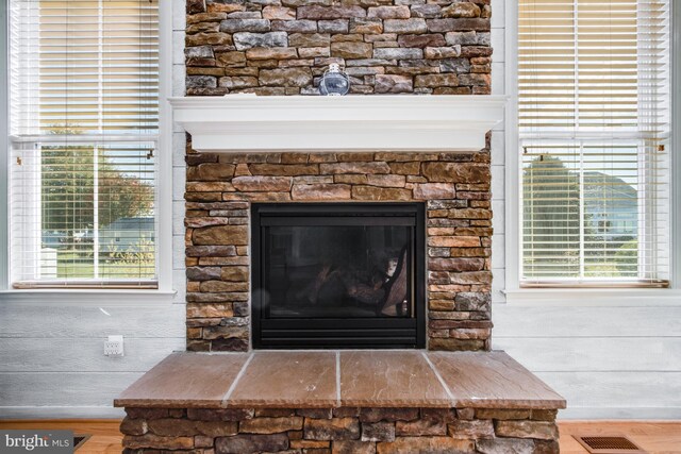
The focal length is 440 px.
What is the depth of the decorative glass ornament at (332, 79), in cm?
205.7
